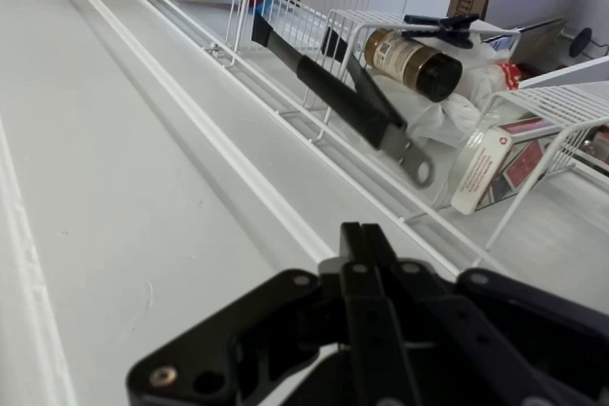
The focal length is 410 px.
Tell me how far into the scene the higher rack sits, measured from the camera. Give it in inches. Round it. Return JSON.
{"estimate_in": 12}

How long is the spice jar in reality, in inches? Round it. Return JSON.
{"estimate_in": 4}

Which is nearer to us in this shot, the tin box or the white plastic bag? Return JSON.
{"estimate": "tin box"}

